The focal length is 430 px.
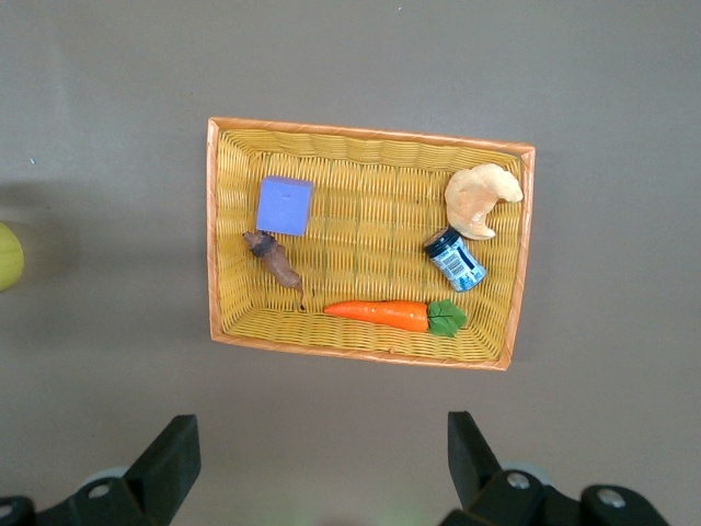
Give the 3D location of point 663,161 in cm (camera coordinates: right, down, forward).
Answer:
(40.3, -13.4, 54.6)

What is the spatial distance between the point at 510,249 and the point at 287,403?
383mm

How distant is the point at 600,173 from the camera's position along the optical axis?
1.810ft

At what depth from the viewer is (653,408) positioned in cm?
60.3

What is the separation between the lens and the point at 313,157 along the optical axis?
55.3cm

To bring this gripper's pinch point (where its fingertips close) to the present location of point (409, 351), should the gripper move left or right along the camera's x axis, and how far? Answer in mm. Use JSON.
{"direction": "right", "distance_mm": 84}

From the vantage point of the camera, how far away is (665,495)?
62.4 centimetres

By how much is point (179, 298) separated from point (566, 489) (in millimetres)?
639

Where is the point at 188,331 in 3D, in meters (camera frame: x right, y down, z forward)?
(-0.239, 0.097, 0.614)

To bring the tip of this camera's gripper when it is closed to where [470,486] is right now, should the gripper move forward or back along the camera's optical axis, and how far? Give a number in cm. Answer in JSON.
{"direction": "back", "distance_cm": 4.3}

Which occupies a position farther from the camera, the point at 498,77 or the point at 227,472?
the point at 227,472

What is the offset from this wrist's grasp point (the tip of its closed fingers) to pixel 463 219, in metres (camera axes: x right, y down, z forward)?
(0.150, -0.116, 0.368)

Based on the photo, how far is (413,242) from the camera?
0.577 meters

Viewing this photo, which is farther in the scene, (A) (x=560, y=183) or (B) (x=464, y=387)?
(B) (x=464, y=387)

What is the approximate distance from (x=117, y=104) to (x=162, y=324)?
0.309 m

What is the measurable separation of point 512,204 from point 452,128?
12.5 centimetres

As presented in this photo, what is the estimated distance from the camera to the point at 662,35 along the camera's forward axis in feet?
1.707

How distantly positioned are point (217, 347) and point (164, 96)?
1.159 ft

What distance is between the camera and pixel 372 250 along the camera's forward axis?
0.581m

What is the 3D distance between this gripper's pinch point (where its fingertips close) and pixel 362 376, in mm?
462

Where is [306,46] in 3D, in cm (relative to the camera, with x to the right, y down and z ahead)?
(-6.0, -28.0, 54.2)

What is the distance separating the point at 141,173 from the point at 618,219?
0.648 metres

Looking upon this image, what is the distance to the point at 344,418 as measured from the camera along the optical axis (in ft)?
2.049

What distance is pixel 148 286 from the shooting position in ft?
1.989
